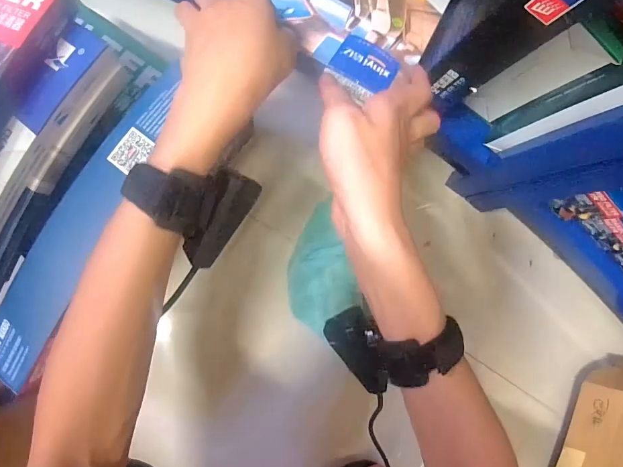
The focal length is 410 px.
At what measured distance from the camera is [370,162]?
0.244m

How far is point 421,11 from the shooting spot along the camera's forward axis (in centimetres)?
38.6

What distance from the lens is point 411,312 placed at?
0.250 meters

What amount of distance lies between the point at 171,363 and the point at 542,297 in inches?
21.47

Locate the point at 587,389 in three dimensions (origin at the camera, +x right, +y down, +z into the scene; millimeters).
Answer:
(438, 230, 510)

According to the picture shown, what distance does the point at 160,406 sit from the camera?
0.479 metres

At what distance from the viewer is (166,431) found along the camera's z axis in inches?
18.75

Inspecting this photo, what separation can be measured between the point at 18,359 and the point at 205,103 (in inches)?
10.83

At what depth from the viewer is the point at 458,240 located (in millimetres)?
542

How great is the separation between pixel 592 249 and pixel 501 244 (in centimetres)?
13.9

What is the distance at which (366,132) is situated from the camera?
0.813 feet

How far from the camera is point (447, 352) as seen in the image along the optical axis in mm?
255

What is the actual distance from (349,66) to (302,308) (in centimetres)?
27.9

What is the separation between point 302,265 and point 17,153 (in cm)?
32.4

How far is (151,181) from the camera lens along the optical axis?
23.9 cm

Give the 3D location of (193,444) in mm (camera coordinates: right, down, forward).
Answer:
(-160, 273, 476)

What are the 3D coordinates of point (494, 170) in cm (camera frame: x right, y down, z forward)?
(21.5, -8.0, 45.5)
